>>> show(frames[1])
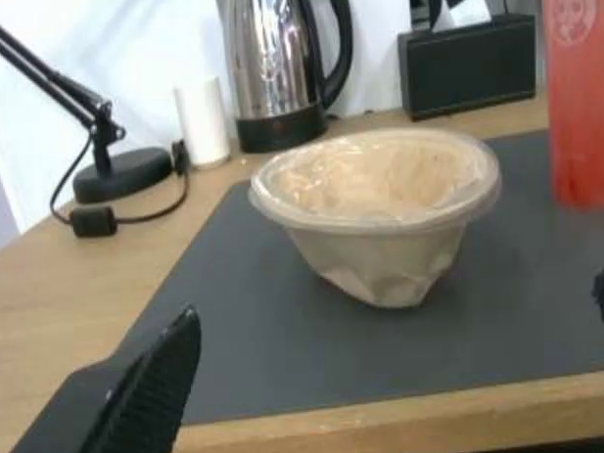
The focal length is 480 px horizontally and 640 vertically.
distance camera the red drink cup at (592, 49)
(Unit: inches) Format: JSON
{"value_in": 13.7}
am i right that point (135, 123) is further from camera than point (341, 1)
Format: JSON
{"value": true}
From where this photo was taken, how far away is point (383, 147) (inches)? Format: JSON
{"value_in": 16.6}
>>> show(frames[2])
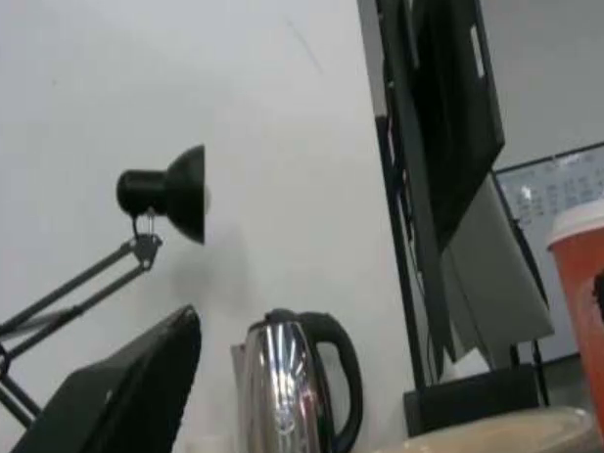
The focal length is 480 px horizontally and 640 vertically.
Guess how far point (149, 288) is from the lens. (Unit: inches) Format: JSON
{"value_in": 37.5}
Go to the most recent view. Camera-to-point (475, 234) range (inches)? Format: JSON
{"value_in": 72.6}
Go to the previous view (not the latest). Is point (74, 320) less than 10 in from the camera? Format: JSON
{"value": false}
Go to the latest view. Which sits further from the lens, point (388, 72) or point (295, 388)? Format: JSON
{"value": "point (388, 72)"}
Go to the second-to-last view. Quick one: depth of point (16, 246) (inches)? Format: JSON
{"value_in": 24.5}
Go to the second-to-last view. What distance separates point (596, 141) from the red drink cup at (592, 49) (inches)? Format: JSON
{"value_in": 2.2}
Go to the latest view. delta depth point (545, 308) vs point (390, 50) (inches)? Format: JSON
{"value_in": 24.0}
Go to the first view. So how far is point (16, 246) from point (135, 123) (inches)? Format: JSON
{"value_in": 16.4}
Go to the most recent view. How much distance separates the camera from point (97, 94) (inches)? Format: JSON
{"value_in": 41.0}
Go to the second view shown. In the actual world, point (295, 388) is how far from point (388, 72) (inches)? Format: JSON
{"value_in": 26.7}
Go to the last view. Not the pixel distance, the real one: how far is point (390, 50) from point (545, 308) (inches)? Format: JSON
{"value_in": 42.9}
